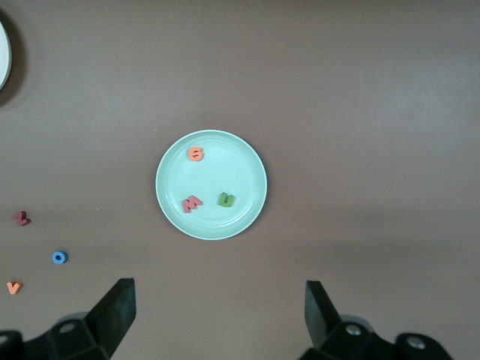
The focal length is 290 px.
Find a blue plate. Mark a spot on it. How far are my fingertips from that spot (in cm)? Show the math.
Where the fingertips would meet: at (222, 286), depth ≈ 16.4 cm
Blue plate: at (230, 169), depth ≈ 52.9 cm
Ahead = object depth - fingertip depth = 52.9 - 16.4 = 36.5 cm
Right of the fingertips ≈ -1.0 cm
Down from the fingertips ≈ -8.2 cm
Distance = √(ahead² + right² + down²) = √(36.5² + (-1.0)² + (-8.2)²) = 37.4 cm
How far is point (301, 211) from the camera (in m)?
0.544
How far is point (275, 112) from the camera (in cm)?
52.3
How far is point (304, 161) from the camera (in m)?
0.532
